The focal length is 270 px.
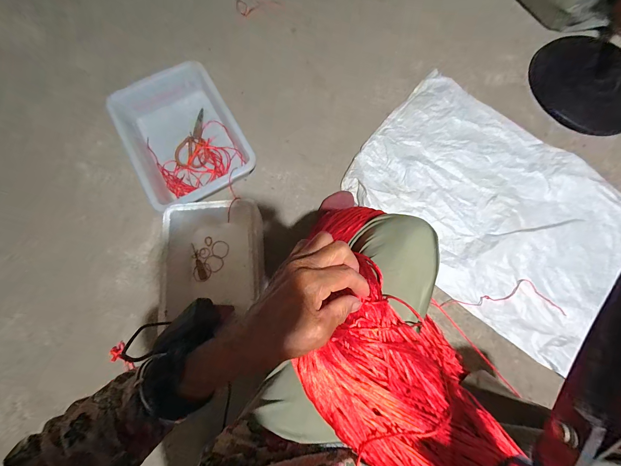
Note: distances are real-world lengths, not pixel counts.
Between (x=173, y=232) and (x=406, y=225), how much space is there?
567 mm

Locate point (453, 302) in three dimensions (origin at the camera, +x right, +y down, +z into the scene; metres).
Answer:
(0.401, 0.194, 0.756)

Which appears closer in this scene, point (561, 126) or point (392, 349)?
point (392, 349)

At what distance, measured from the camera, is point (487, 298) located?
75.3 centimetres

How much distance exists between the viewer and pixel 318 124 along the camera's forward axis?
0.899 meters

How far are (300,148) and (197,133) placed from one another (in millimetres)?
335

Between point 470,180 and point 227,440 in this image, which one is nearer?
point 227,440

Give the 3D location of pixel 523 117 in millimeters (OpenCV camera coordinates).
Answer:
(737, -401, 936)

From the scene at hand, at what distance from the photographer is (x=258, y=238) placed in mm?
663

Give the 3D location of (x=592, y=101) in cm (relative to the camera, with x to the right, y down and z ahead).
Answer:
(93.7, -43.5, 89.7)

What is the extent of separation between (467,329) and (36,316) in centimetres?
122.5

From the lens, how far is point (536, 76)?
0.974 metres

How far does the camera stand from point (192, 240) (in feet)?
2.459

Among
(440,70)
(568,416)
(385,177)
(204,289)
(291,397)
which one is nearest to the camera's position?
(568,416)

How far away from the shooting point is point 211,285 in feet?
2.429

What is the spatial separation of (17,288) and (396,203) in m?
1.128

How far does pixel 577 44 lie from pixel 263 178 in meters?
1.196

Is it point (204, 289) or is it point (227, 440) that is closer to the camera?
point (227, 440)

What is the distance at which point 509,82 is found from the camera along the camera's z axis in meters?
0.962

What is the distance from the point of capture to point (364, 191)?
779 millimetres

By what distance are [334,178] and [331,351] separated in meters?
0.633

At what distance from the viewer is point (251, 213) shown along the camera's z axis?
0.647 m

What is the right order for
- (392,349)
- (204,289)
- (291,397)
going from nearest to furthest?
(392,349), (291,397), (204,289)
